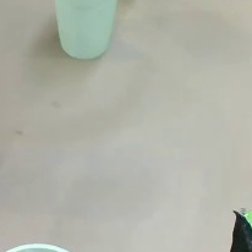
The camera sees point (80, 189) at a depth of 49.2 cm.
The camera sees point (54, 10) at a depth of 61.2 cm.
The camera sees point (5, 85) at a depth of 54.5 cm.
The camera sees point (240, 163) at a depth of 52.6 cm.
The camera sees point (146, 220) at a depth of 48.2 cm.
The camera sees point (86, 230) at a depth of 47.0 cm.
